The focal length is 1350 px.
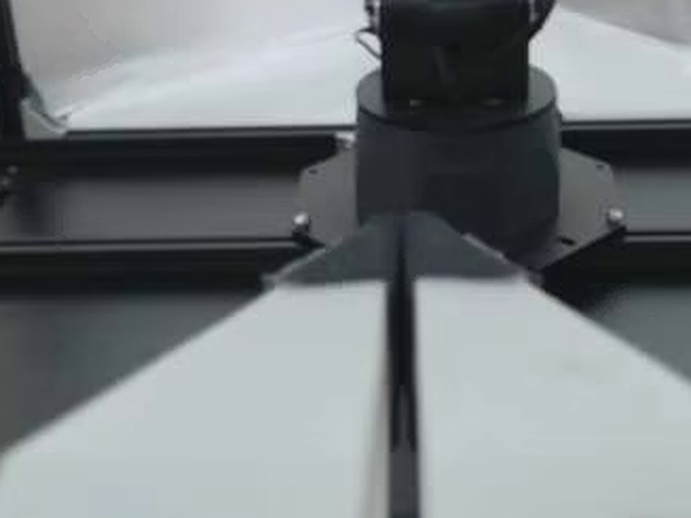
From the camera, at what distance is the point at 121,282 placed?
811 millimetres

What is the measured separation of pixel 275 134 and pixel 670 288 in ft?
1.037

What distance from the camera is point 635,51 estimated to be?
1163mm

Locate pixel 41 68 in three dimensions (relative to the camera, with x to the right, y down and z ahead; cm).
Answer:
(-25.0, -15.6, 111.6)

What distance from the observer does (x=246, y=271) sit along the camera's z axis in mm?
808

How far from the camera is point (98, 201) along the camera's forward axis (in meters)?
0.914

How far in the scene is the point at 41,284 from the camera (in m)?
0.812

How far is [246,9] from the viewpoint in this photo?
1.133m

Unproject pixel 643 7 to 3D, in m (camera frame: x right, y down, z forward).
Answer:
(0.261, -0.220, 1.173)

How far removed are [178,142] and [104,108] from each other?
120 millimetres

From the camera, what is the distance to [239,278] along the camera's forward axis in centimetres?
81.0

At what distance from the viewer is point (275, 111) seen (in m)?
1.034

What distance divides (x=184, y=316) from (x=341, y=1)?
46.1 centimetres

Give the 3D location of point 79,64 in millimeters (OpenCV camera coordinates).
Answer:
(-220, -161, 1122)

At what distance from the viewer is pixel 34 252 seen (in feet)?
2.667
